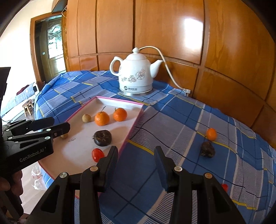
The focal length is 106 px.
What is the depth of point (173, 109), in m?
0.357
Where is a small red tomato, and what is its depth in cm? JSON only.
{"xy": [97, 154], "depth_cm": 19.3}
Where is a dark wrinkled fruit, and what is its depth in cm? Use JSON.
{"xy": [103, 135], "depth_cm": 23.0}
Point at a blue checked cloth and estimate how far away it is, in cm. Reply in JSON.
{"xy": [172, 124], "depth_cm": 30.3}
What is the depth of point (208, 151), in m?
0.201
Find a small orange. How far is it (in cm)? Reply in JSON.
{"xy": [210, 134], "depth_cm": 24.9}
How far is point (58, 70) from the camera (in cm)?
291.5
